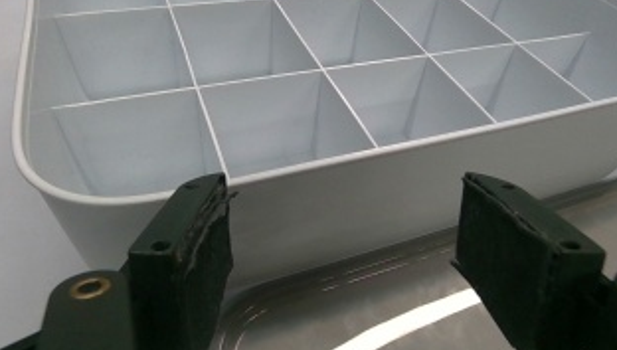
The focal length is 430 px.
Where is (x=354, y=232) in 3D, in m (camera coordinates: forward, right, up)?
(0.179, 0.019, -0.024)

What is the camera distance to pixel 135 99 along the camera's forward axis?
181mm

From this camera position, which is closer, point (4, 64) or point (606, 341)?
point (606, 341)

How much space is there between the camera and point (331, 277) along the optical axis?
19.1 cm

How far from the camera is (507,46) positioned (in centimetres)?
24.6

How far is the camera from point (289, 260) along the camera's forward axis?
0.176m

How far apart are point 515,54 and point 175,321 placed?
9.75 inches

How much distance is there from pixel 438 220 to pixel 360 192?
0.209 feet

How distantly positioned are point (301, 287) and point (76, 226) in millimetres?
96

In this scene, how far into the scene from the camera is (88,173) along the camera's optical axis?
0.196m

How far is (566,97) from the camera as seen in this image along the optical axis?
0.226 m

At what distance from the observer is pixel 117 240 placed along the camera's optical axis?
128 mm

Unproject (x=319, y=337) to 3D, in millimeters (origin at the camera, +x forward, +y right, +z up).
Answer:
(173, 4, -66)

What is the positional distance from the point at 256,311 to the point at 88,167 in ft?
0.334

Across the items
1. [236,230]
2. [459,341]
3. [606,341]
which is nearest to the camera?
[606,341]

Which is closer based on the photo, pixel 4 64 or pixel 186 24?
pixel 186 24

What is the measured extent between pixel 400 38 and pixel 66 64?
18.3 centimetres

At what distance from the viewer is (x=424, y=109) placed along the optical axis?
240 millimetres

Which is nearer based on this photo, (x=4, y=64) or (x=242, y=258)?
(x=242, y=258)

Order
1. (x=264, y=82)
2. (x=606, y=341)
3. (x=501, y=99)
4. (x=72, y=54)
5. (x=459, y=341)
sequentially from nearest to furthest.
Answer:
(x=606, y=341) → (x=459, y=341) → (x=264, y=82) → (x=72, y=54) → (x=501, y=99)

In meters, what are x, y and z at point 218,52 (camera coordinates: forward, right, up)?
(0.266, -0.056, 0.076)

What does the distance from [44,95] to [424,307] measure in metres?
0.179

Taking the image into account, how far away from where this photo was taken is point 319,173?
13.7 cm
